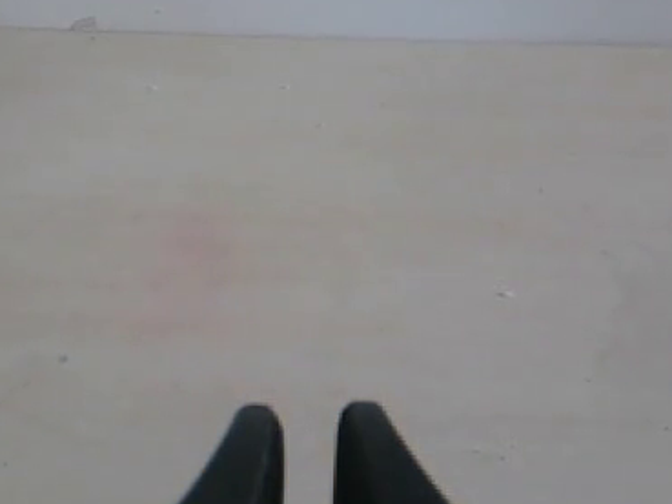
Query: Between the surface at 636,312 and the surface at 479,304, what's the distance?
a. 2 inches
b. 9 inches
c. 3 inches
d. 5 inches
Result: c.
Query: Can you tell how far the surface at 102,235 is from the camera?
a. 18 inches
b. 33 inches
Result: a.
Query: Where along the depth axis is the surface at 155,206, counting from the camera?
a. 10 inches
b. 19 inches
c. 36 inches
Result: b.
Query: Less than 7 inches from the camera: is that where the surface at 636,312 is?
a. Yes
b. No
Result: b.
Query: Looking at this photo, what's the depth of the surface at 372,370?
a. 34 inches
b. 15 inches
Result: b.
